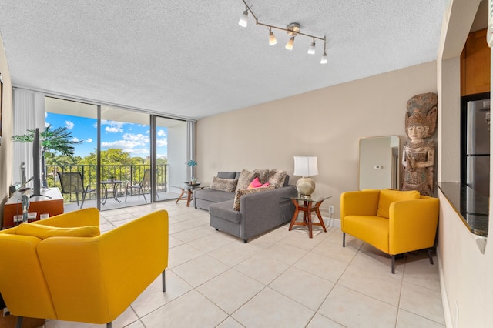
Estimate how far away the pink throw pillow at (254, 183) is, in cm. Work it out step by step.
Endpoints: (248, 185), (261, 185)
Real size: about 26.4 cm
Size in pixels = 261 - 248 = 13 px
Focal length: about 190 px
Distance from the camera = focal length * real size / size in pixels = 190 * 26.4 / 13 = 385.8 cm
